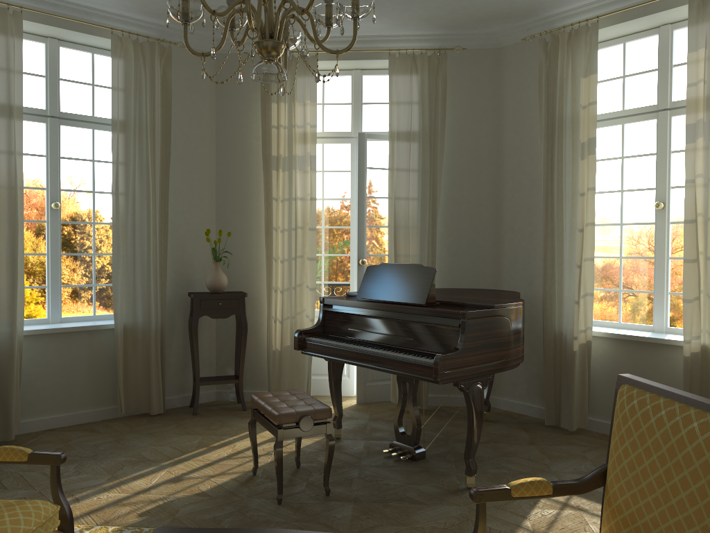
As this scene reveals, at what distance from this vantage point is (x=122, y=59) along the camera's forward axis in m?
5.41

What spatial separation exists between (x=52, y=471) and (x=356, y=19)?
212cm

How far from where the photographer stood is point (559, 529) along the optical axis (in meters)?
3.39

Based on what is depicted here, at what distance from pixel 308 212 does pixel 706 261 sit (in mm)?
3432

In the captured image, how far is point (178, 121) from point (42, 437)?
306 centimetres

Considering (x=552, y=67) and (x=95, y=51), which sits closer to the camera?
(x=552, y=67)

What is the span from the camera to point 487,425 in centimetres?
539

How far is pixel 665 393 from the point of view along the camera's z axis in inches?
78.3

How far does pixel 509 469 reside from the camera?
432cm

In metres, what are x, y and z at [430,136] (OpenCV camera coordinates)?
(0.72, -1.24, 5.85)

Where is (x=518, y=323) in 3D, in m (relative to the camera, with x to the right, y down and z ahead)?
(1.12, 0.39, 4.21)

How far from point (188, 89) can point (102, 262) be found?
1858 mm

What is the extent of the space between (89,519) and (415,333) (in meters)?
2.25

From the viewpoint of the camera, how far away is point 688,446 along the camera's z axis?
5.94 ft

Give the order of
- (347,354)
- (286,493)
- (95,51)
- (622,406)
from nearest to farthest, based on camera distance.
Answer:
(622,406)
(286,493)
(347,354)
(95,51)

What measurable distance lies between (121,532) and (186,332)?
2854mm

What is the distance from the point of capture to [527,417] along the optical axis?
18.6 feet

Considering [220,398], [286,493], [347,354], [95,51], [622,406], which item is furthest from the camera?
[220,398]

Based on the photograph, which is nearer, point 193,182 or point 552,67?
point 552,67

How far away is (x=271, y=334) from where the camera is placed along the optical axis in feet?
19.8

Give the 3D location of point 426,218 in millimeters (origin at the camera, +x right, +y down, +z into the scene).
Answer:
(679, -454, 5874)

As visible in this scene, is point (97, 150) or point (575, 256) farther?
point (97, 150)

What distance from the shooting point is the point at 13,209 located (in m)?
4.79
